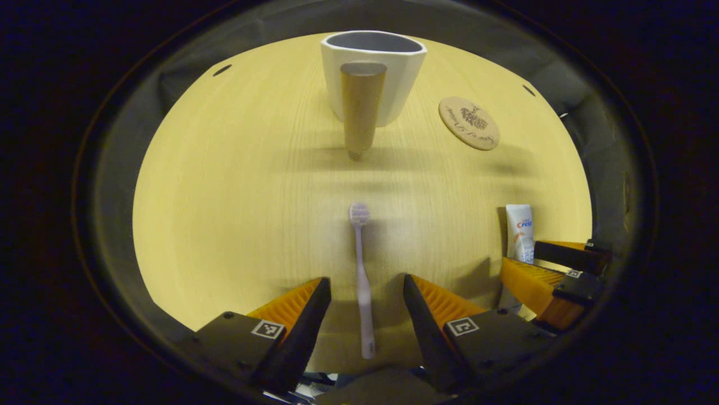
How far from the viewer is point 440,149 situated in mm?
163

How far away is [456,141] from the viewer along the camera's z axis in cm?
16.6

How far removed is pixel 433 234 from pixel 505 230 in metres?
0.099

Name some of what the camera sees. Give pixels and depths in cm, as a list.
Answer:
- wooden desktop [236, 197]: 14.8 cm
- round cork coaster [468, 123]: 16.9 cm
- pale pink toothbrush [362, 275]: 13.9 cm
- white cup [400, 81]: 9.9 cm

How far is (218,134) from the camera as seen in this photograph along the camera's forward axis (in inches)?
6.28

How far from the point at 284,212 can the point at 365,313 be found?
0.123 metres

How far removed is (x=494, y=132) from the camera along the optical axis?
0.170 metres

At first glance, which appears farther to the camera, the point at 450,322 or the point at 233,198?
the point at 233,198

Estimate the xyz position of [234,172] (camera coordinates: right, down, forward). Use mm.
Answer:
(-131, -41, 152)

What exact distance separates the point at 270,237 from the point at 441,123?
223 mm

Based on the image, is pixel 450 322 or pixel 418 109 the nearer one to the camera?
pixel 450 322

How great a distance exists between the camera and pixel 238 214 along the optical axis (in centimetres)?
14.5

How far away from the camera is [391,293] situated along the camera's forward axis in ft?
0.459

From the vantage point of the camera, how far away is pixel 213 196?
0.483 ft

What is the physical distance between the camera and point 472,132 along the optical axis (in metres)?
0.167

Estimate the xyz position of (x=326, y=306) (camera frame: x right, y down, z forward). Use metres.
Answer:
(-0.027, 0.091, 0.123)

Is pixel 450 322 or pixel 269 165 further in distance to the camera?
pixel 269 165
